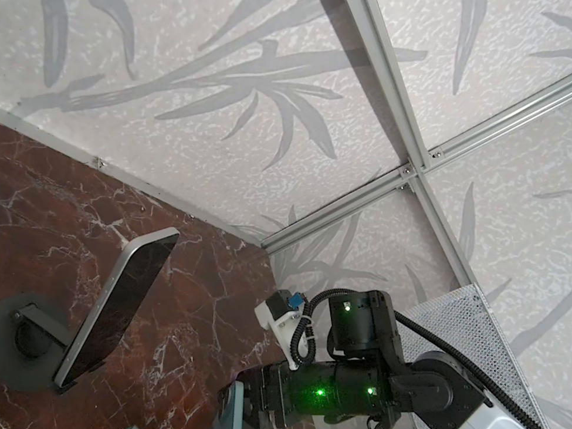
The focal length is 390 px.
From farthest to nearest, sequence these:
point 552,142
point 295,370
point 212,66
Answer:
1. point 552,142
2. point 212,66
3. point 295,370

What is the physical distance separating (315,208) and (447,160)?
0.29 metres

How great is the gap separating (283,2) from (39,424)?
0.47 metres

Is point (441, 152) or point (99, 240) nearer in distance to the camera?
point (99, 240)

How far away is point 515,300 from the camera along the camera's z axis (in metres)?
0.73

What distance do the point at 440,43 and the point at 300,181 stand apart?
0.33 meters

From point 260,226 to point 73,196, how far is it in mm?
488

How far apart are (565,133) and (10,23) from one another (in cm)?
88.1

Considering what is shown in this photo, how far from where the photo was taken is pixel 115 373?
40.7 cm

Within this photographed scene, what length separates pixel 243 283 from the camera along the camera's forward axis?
2.474ft

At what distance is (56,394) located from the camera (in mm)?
342

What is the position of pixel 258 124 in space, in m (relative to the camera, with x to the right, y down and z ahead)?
(-0.046, -0.131, 0.628)

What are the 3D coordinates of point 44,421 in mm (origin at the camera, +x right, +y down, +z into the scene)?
(-212, 169, 324)

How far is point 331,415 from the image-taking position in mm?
441

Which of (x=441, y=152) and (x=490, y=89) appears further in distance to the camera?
(x=441, y=152)

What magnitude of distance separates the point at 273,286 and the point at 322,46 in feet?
1.60

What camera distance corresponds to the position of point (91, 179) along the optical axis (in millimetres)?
507

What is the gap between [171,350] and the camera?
1.641 feet

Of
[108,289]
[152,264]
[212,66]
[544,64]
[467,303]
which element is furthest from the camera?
[544,64]

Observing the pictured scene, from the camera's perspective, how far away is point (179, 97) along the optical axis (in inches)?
20.97

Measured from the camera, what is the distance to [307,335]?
491 mm

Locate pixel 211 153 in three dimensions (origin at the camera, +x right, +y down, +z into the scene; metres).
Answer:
(-0.125, -0.092, 0.649)

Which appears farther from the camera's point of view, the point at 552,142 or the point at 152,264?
the point at 552,142
